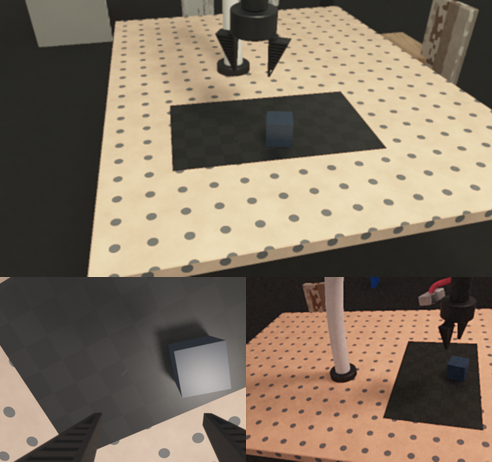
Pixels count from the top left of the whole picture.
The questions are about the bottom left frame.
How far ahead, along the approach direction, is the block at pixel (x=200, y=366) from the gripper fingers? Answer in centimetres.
8.8 centimetres in the pointing direction.
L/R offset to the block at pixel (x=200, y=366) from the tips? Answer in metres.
Something like 0.055 metres right.
